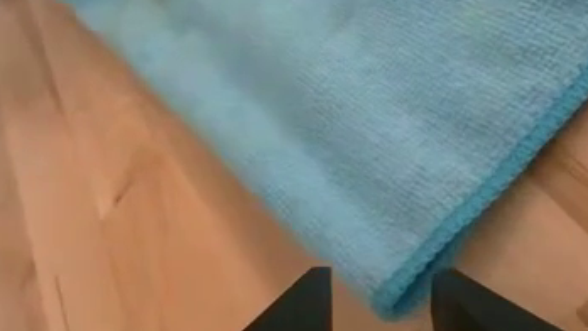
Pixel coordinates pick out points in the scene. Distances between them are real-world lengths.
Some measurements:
[INFO] range the spot at (235, 242) to the spot at (102, 7): 15.5 centimeters.
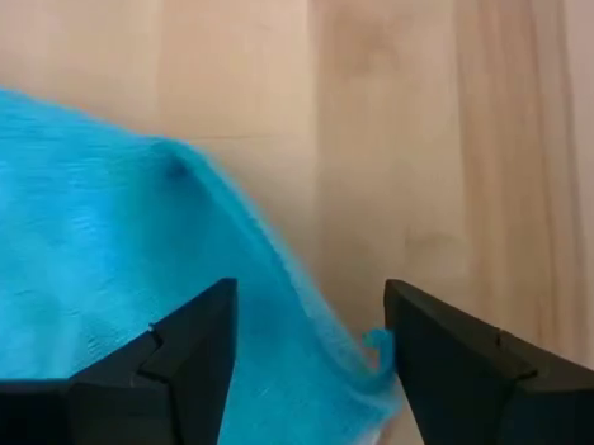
[INFO] range the spot at (131, 222) to the spot at (168, 143): 2.6 centimeters.
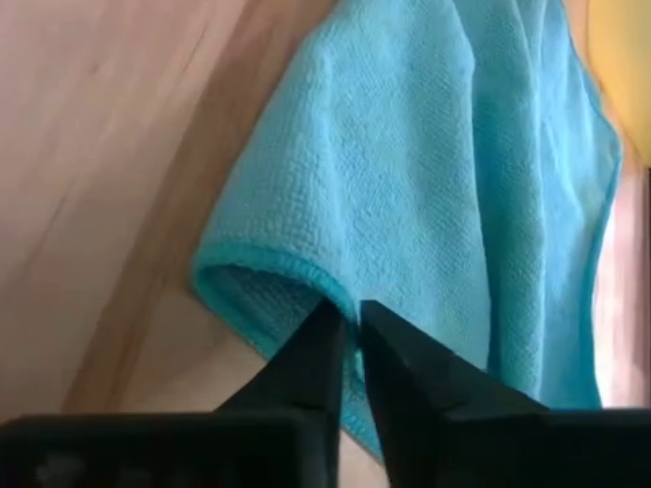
[INFO] range the spot at (529, 163) to the spot at (586, 233): 9.0 centimeters.
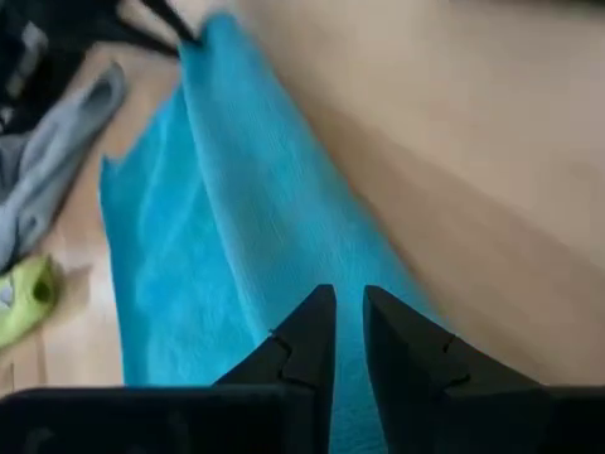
[INFO] range the spot at (316, 23) to the spot at (417, 275): 15.1 centimeters.
